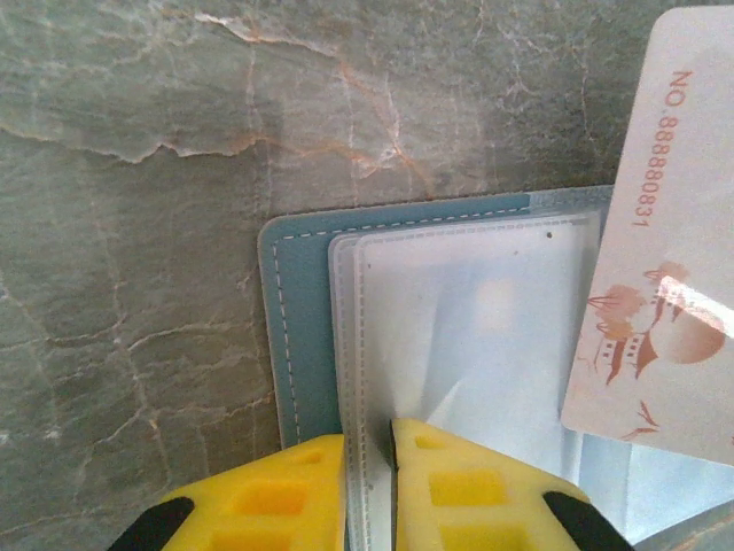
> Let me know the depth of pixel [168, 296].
about 0.081 metres
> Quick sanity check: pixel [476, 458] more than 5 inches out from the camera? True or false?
false
